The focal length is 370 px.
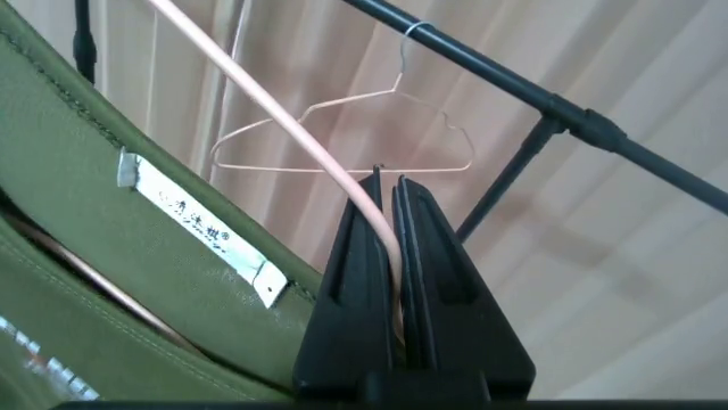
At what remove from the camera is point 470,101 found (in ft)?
2.024

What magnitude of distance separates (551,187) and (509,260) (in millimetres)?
184

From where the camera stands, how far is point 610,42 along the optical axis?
51.0 cm

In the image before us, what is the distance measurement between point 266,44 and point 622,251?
0.742 meters

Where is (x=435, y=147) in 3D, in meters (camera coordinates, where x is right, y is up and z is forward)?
(0.132, 0.106, 0.682)

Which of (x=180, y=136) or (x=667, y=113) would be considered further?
(x=180, y=136)

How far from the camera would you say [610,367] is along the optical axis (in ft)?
2.729

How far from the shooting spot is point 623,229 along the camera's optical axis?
25.63 inches

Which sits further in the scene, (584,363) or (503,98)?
(584,363)

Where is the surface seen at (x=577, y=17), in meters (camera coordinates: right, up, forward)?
(0.293, 0.256, 0.505)

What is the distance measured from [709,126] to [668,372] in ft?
1.775

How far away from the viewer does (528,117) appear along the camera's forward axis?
60.1 centimetres

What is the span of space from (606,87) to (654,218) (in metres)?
0.251

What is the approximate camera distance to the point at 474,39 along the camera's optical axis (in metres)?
0.565

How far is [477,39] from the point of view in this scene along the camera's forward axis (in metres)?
0.563

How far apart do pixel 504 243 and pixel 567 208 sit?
0.133 metres

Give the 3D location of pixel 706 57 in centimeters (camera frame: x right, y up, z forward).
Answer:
(45.4, 19.6, 49.1)

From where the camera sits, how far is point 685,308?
703mm

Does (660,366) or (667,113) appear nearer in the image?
(667,113)

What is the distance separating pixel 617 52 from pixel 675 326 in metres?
0.561

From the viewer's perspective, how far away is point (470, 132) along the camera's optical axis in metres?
0.645
